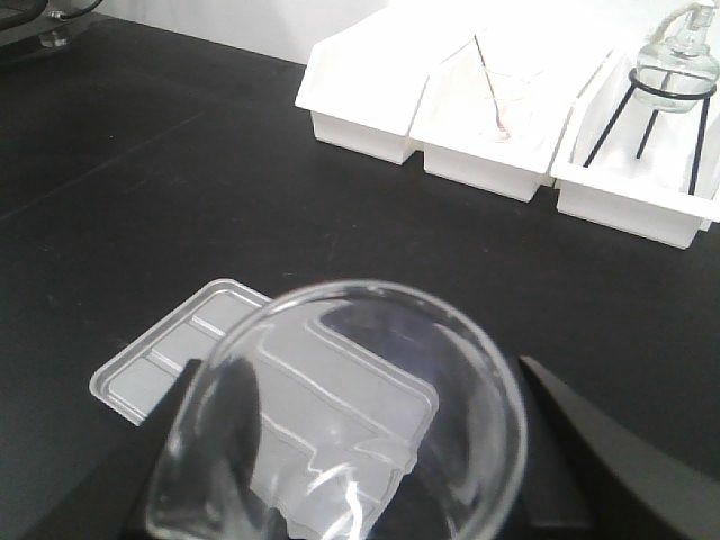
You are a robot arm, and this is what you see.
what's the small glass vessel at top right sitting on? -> It's sitting on a black three-legged stand.
Is the silver tray at 159,367 nearer to the point the photo was taken from than the spot at pixel 207,45? (Y/N) -> Y.
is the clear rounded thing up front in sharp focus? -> no, it's blurry
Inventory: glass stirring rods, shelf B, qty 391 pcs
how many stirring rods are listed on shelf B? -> 391 pcs
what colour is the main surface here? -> black
